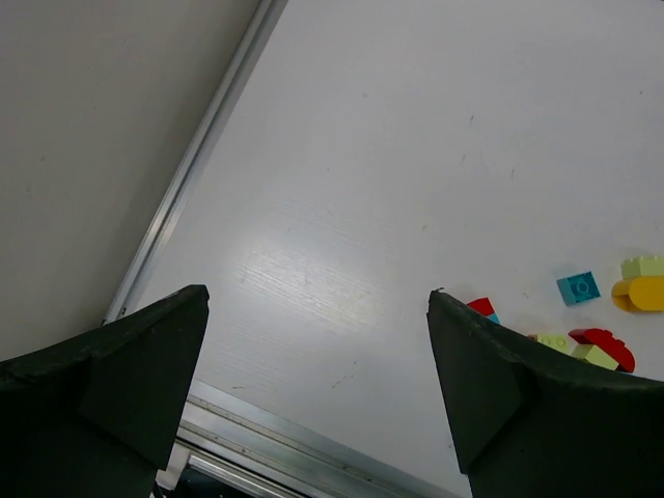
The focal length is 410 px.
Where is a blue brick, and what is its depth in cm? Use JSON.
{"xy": [579, 287], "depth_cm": 47.3}
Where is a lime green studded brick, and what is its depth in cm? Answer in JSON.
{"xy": [637, 267], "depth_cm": 45.8}
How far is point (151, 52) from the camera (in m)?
0.46
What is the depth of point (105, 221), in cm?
48.3
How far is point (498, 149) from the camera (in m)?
0.52
